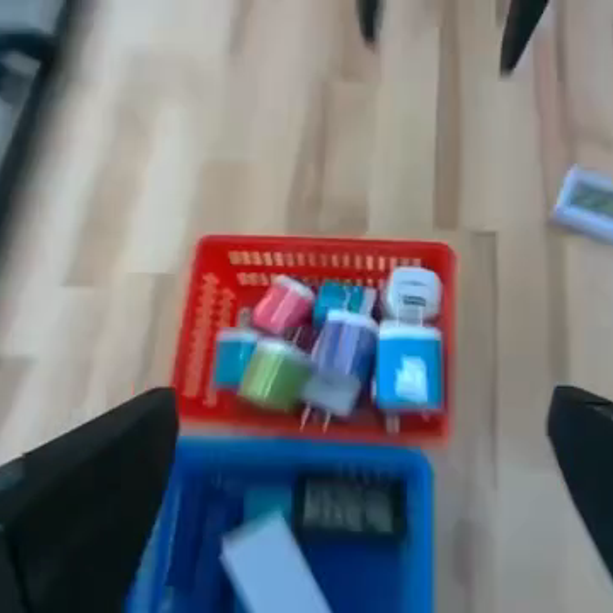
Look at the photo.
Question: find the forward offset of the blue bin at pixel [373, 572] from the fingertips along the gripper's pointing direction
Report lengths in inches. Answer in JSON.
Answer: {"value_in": 5.2}

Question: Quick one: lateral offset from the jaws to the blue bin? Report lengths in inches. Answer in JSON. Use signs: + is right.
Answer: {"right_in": 0.8}

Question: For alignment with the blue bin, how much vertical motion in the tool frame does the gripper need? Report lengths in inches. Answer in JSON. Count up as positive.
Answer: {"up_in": -7.0}

